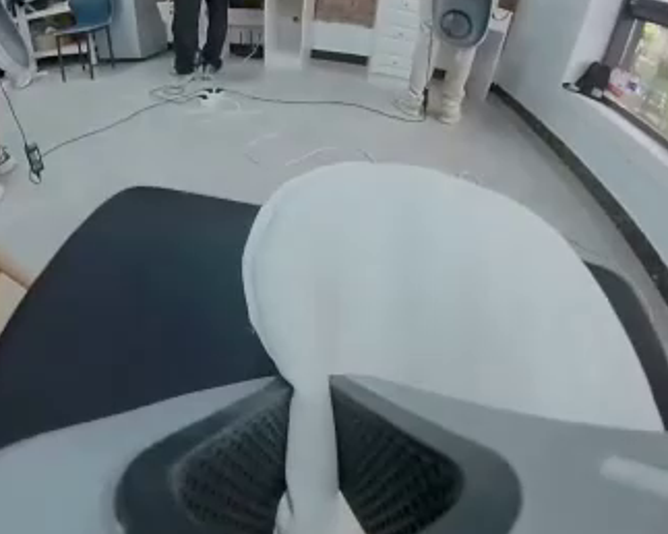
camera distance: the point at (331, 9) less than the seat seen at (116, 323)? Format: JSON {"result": false}
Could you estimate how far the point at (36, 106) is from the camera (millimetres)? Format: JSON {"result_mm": 1454}
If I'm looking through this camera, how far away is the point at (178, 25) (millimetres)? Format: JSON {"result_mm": 1576}
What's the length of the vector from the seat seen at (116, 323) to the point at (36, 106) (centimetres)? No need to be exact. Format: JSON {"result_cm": 259}
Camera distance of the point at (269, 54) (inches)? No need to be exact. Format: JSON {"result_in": 86}
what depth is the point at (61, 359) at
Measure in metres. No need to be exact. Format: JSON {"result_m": 0.15}
